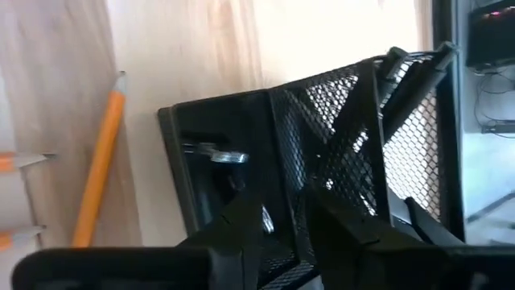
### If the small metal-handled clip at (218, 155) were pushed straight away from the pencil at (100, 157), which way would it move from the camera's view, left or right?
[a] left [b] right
b

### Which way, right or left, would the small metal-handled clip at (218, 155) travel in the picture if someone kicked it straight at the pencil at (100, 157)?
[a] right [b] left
b

